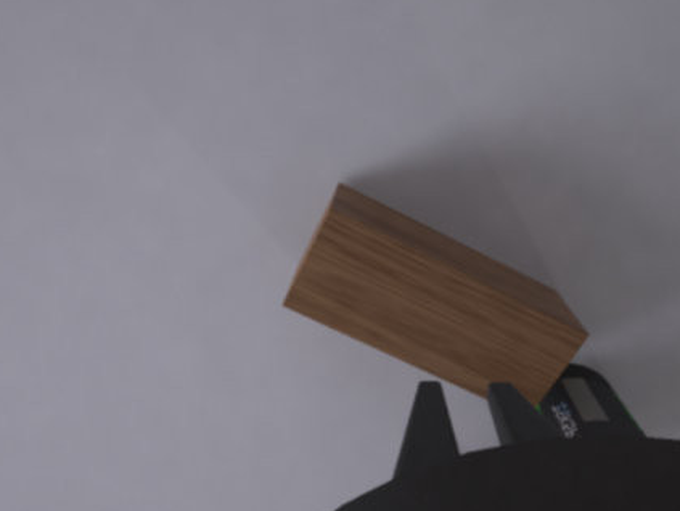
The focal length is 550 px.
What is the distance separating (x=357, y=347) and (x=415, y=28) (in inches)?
6.13

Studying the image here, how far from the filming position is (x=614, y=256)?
260 mm

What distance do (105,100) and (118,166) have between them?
0.030 m

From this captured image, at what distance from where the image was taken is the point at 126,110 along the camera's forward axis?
0.834 feet

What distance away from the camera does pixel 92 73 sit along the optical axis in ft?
0.820

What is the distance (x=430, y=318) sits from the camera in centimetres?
22.6

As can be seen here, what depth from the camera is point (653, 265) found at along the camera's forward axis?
0.260 m

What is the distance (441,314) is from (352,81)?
0.108 m

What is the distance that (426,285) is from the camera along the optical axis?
221 millimetres

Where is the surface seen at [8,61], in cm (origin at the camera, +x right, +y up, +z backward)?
(-14.5, 8.5, -25.1)

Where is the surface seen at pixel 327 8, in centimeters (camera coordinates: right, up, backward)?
(-0.5, 10.3, -23.4)

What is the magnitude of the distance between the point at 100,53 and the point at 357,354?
0.185 m

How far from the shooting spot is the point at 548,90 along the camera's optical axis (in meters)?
0.238

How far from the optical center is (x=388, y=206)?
260 millimetres

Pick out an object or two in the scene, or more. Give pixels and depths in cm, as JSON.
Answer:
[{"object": "block", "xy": [431, 301], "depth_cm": 22.3}]

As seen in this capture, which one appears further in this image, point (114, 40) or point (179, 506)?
point (179, 506)

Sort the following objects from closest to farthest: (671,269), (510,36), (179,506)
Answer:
1. (510,36)
2. (671,269)
3. (179,506)

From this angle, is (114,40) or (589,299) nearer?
(114,40)
